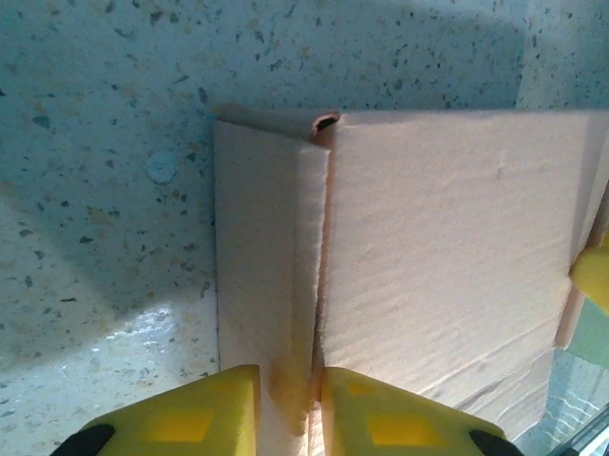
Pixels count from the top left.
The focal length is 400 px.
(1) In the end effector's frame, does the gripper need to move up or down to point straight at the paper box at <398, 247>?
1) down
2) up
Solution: 2) up
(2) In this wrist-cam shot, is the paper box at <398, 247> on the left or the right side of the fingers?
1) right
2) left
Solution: 1) right
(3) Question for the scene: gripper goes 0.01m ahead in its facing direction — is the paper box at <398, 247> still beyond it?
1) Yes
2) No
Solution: 1) Yes
